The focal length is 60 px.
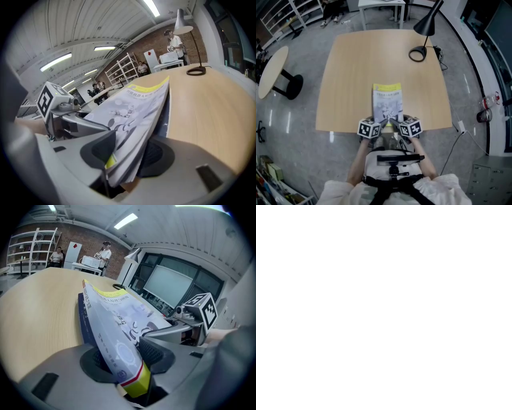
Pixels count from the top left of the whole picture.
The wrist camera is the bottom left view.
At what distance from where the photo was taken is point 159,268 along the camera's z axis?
212.3cm

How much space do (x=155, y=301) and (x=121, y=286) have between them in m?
2.070

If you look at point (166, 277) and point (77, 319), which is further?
point (166, 277)

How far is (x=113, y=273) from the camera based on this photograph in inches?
137.13

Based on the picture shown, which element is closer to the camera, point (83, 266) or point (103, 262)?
point (83, 266)

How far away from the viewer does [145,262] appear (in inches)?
105.35

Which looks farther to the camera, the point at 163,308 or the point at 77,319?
the point at 163,308

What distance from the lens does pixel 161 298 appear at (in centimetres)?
212.2

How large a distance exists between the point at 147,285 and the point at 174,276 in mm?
1172

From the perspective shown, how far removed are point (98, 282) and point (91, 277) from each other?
153mm

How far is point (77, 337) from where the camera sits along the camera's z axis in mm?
106

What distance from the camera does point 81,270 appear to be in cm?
199.2

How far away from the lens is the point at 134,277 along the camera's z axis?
3.120 metres

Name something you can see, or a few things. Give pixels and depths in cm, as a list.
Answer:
- dark blue book [82,321]: 11.0 cm

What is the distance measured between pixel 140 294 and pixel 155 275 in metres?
1.082

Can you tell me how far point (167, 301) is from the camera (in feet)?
6.449

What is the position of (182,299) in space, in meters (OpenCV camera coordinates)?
(1.746, -0.263, 1.499)

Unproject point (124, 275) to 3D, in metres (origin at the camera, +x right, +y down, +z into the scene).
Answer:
(-0.194, -1.874, 3.289)
